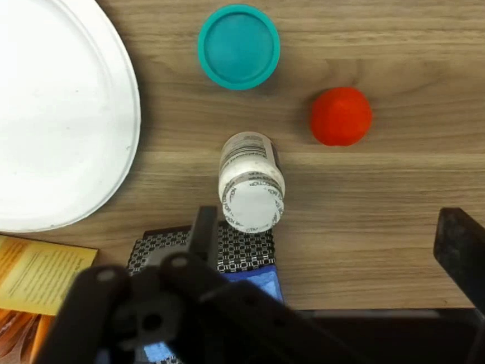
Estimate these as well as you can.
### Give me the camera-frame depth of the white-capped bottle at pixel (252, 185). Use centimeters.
25.1

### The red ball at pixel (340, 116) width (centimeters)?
4.4

